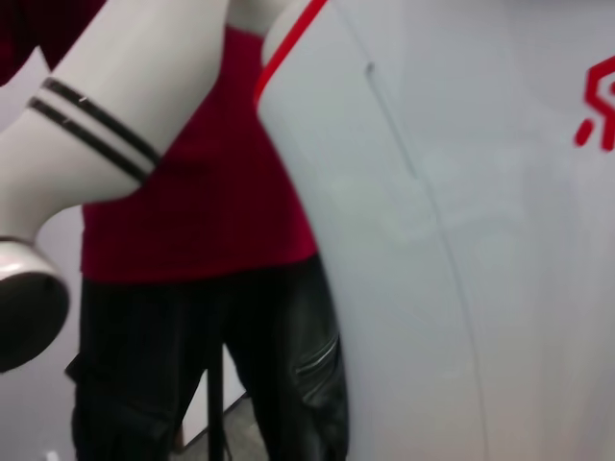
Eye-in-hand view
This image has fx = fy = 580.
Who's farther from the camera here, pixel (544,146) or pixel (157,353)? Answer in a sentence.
Looking at pixel (544,146) and pixel (157,353), the one further back is pixel (157,353).
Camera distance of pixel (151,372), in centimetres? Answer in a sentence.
From where the picture was taken, pixel (151,372) is about 78.2 cm away.
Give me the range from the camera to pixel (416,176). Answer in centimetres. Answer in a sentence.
Pixel (416,176) lies at roughly 24.4 cm from the camera.
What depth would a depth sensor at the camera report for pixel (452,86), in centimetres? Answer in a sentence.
The depth at pixel (452,86) is 22.2 cm.
